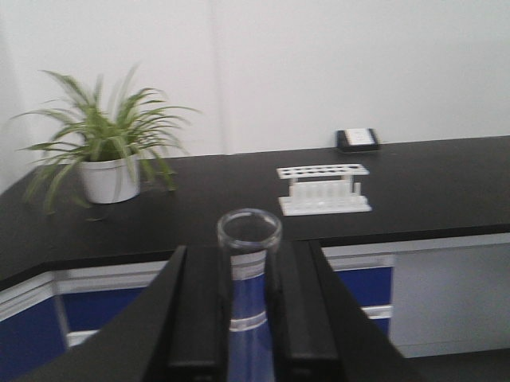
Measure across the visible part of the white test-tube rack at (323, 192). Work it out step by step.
Real span: about 12.5 cm
Edges: (322, 165), (325, 213)
Span in pixels = sqrt((325 - 322)^2 + (213 - 165)^2) = 48 px
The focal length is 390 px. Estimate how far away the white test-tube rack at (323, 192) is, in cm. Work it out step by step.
Depth = focal length * real span / span in pixels = 390 * 12.5 / 48 = 101.6 cm
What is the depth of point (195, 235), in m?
0.896
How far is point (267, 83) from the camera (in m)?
1.465
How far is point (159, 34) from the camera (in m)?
1.374
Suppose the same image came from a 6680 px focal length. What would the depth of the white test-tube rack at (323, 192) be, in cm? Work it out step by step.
Depth = focal length * real span / span in pixels = 6680 * 12.5 / 48 = 1739.6 cm
